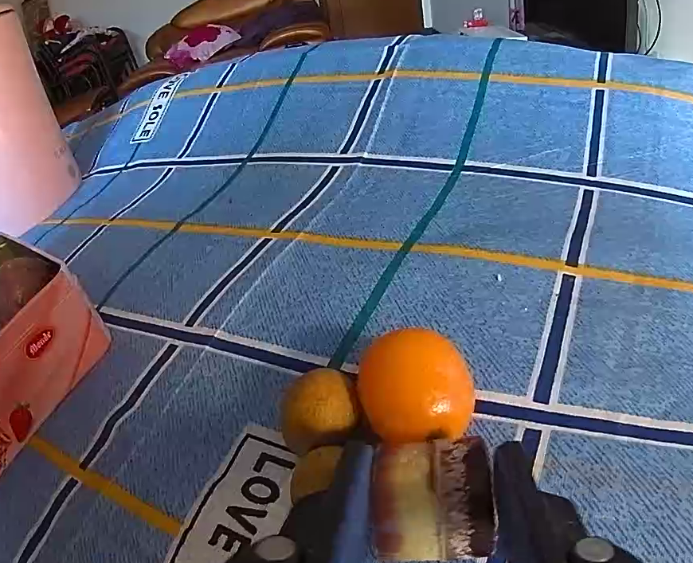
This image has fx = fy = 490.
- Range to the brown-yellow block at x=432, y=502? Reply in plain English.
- Looks like 4.1 inches.
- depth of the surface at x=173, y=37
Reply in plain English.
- Roughly 128.5 inches from the viewpoint.
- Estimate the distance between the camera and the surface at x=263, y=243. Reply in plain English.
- 10.4 inches from the camera.
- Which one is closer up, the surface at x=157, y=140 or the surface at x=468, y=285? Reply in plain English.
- It's the surface at x=468, y=285.
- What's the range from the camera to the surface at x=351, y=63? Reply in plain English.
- The surface at x=351, y=63 sits about 14.0 inches away.
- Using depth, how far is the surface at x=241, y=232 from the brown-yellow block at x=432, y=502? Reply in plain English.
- It comes to 8.2 inches.
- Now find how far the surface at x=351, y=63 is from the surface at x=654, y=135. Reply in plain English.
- Best guess: 8.9 inches.
